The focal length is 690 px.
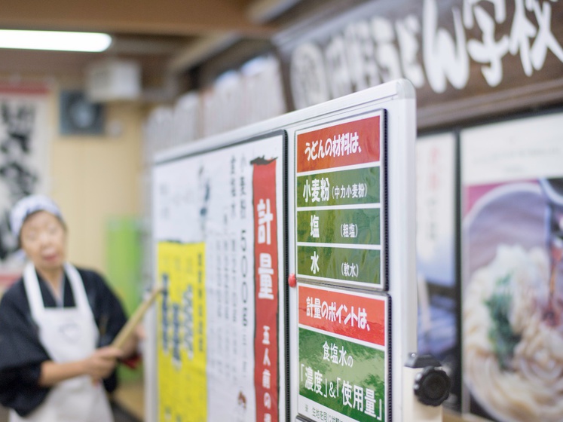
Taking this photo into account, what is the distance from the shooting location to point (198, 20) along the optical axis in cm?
475

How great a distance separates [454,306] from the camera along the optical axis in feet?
11.0

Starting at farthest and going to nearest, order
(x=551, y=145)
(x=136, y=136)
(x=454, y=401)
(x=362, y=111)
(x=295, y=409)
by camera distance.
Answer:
(x=136, y=136)
(x=454, y=401)
(x=551, y=145)
(x=295, y=409)
(x=362, y=111)

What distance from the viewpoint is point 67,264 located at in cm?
314

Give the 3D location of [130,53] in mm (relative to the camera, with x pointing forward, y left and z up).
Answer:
(7175, 1572, 1639)

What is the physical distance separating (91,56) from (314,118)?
588 centimetres

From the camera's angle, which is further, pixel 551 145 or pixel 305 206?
pixel 551 145

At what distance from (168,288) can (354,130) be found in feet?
4.87

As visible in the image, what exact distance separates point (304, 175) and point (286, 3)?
2.94 metres

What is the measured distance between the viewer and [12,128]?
288 inches

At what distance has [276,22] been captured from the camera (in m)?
4.95

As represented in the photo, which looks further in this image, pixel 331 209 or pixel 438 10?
pixel 438 10

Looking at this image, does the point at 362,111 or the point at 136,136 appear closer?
the point at 362,111

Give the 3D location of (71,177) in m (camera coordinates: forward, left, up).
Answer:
(7.54, 2.30, 0.37)

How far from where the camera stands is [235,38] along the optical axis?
5957mm

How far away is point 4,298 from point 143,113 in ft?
17.2

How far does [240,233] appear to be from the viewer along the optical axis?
229 centimetres

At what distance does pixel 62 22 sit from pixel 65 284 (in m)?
2.22

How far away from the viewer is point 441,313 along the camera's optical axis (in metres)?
3.45

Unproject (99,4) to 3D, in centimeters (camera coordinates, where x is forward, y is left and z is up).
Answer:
(454, 120, 136)

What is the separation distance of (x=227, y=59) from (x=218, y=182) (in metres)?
4.12

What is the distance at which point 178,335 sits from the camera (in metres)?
2.83

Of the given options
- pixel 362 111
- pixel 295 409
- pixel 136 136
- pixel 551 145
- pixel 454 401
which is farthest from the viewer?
pixel 136 136
